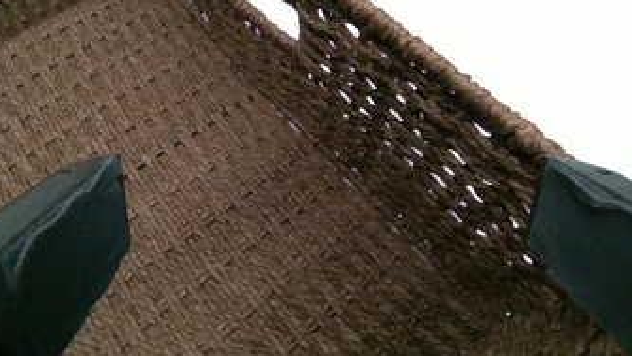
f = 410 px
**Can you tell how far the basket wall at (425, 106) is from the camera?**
About 14.0 cm.

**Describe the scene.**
The view looks down into a brown woven basket with an open-weave side and a thick rim. Two dark gripper fingers reach in from the left and right edges. The background beyond the rim is plain white.

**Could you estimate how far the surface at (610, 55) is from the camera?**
About 28.2 cm.

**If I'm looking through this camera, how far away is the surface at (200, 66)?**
About 26.3 cm.

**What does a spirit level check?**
Whether a surface is level or plumb

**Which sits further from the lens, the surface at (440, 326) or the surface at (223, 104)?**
The surface at (223, 104).

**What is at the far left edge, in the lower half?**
It is a dark gripper finger.

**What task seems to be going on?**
The gripper seems to be reaching into or over a container, though the exact task isn't clear.

